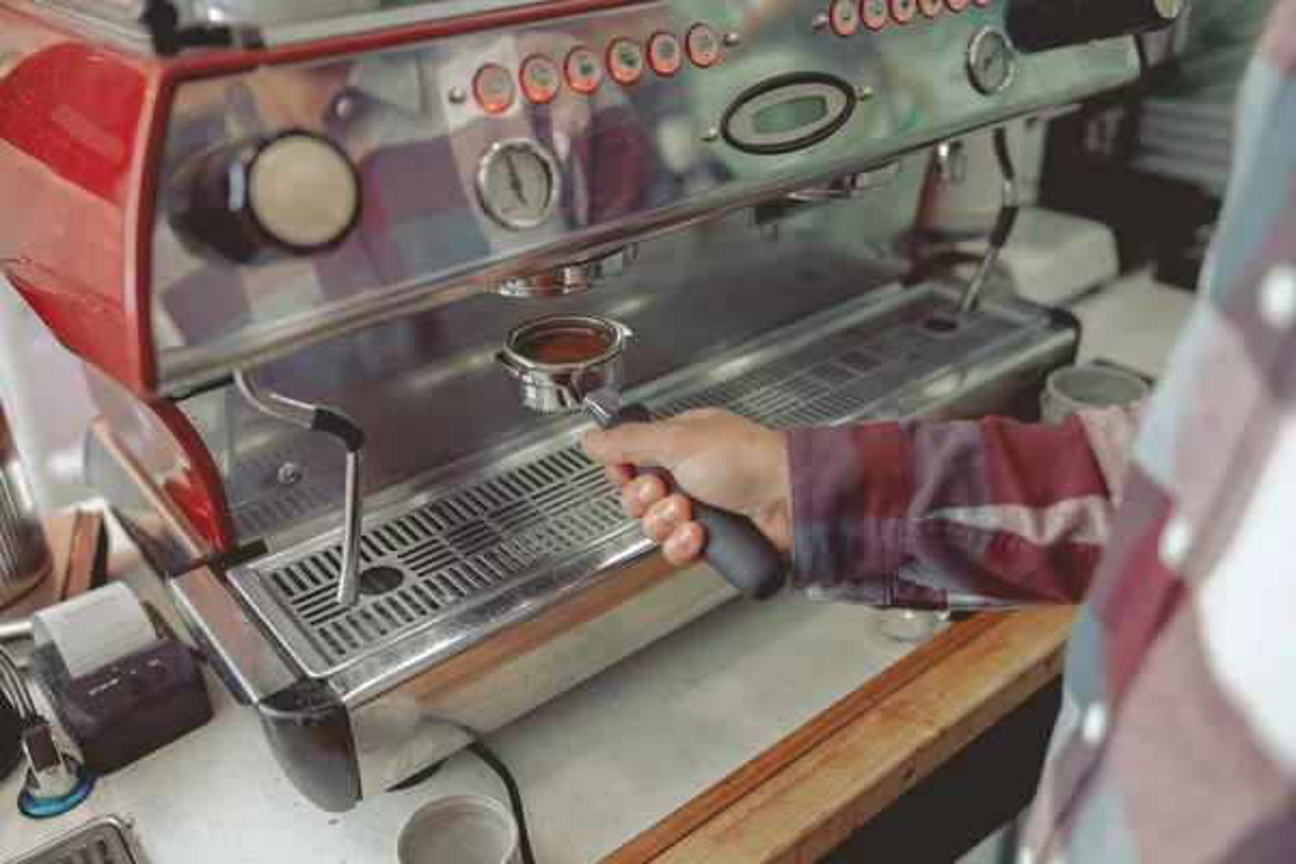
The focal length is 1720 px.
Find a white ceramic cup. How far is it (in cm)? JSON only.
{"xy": [1087, 389], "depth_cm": 128.5}
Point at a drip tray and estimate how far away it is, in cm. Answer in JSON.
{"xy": [579, 502], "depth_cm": 111.5}
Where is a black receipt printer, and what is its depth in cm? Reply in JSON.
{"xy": [126, 698], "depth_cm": 105.7}
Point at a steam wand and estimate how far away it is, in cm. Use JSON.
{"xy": [353, 469], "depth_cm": 96.5}
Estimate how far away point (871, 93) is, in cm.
101.3
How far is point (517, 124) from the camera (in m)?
0.88
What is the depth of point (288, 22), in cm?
83.1
